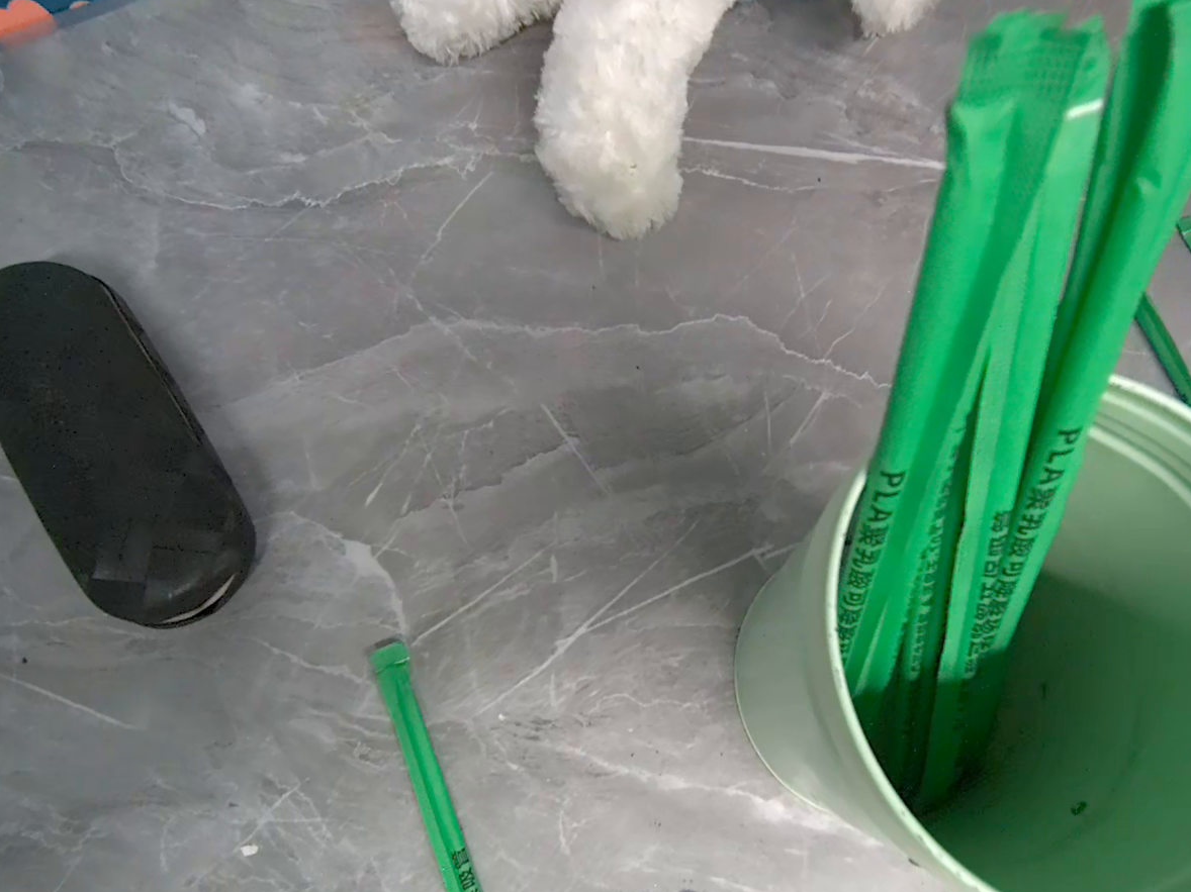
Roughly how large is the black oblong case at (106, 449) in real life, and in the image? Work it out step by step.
Real size ≈ 16.7 cm
Edges: (4, 267), (201, 617)
Size in the image = sqrt((201 - 4)^2 + (617 - 267)^2) = 402 px
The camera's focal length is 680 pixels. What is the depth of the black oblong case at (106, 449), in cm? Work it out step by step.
Distance from the camera = focal length * real size / size in the image = 680 * 16.7 / 402 = 28.2 cm
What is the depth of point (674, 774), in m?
0.269
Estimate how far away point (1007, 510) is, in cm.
14.6
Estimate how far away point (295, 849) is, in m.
0.261
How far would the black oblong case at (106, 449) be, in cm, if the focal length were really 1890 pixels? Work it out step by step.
Distance from the camera = focal length * real size / size in the image = 1890 * 16.7 / 402 = 78.5 cm
